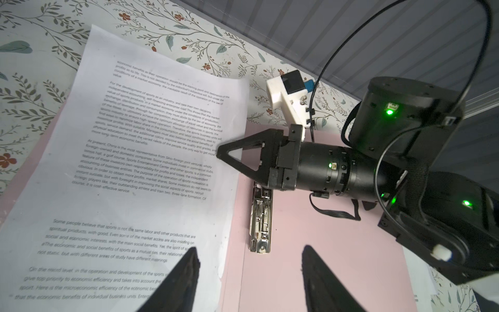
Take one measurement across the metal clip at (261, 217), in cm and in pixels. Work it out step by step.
Real size ≈ 3.3 cm
Edge pixels: (250, 217), (271, 218)
Size in pixels = √((271 − 250)² + (218 − 217)²) = 21 px
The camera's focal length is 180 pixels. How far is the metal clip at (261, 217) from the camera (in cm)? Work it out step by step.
Distance = focal length × real size ÷ size in pixels = 180 × 3.3 ÷ 21 = 28.3 cm
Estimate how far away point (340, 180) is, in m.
0.19
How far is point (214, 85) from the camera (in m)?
0.32
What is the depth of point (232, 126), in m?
0.31
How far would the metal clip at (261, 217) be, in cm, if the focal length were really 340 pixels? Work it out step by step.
Distance = focal length × real size ÷ size in pixels = 340 × 3.3 ÷ 21 = 53.4 cm
